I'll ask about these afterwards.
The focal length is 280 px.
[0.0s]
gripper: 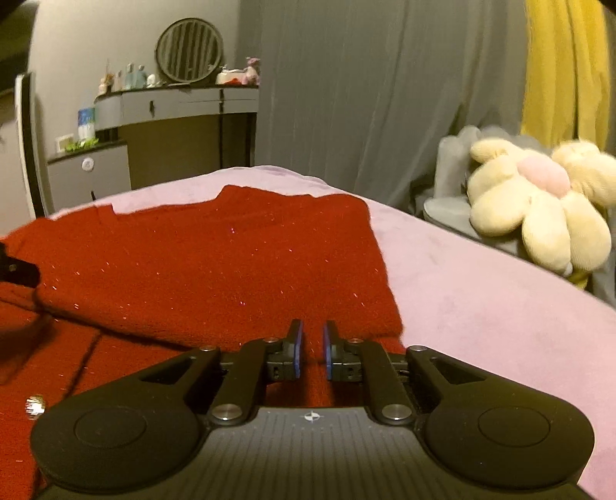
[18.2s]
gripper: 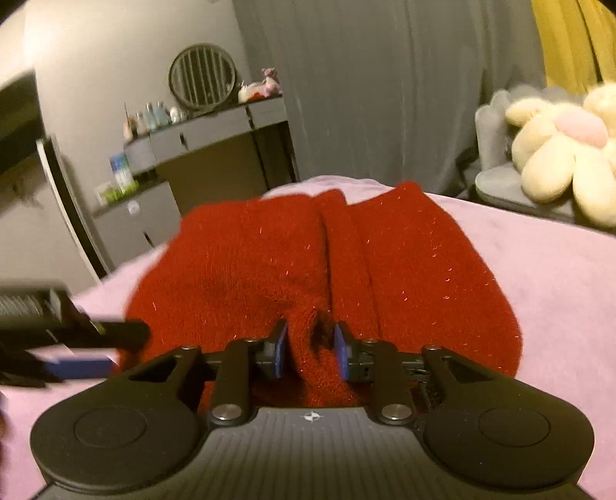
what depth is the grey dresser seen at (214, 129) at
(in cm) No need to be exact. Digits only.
126

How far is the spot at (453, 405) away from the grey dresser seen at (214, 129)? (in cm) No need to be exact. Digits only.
148

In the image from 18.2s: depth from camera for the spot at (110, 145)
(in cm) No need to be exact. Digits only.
119

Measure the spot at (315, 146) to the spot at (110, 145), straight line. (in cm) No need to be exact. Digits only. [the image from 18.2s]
115

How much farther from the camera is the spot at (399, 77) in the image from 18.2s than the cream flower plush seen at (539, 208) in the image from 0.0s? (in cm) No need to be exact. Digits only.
44

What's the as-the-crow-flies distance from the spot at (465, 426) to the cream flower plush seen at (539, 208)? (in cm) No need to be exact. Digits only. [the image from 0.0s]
68

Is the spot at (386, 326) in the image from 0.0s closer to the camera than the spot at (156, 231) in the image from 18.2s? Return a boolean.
True

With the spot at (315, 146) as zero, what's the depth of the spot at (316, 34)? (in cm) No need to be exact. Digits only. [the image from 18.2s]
-41

